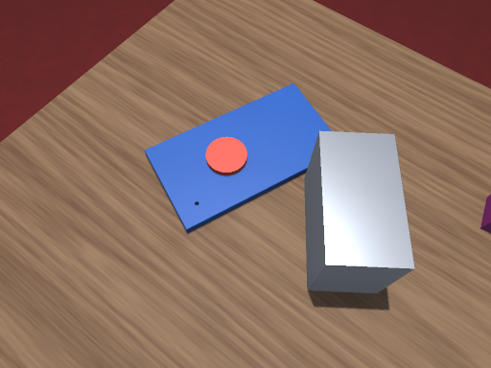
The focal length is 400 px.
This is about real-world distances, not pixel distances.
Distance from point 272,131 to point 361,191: 14.5 cm
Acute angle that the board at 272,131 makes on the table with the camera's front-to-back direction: 59°
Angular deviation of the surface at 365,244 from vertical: 90°
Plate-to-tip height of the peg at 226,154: 0.7 cm
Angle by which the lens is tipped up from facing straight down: 27°
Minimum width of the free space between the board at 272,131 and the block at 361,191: 0.5 cm
